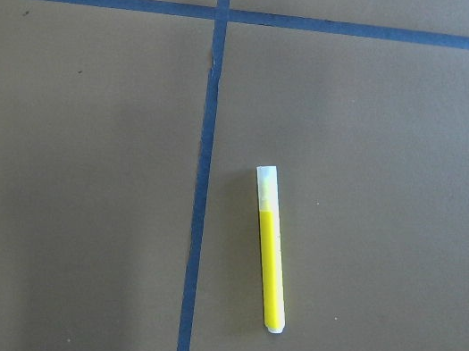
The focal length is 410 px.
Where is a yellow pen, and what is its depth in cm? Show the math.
Pixel: (274, 317)
Edges: (266, 166), (275, 333)
Size in pixels = √((275 − 266)² + (333 − 166)²) = 167 px
Actual size ≈ 13.5 cm
Depth = focal length × actual size ÷ size in pixels = 410 × 13.5 ÷ 167 = 33.1 cm
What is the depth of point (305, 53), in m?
0.340
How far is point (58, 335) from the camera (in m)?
0.336
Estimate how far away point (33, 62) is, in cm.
33.8
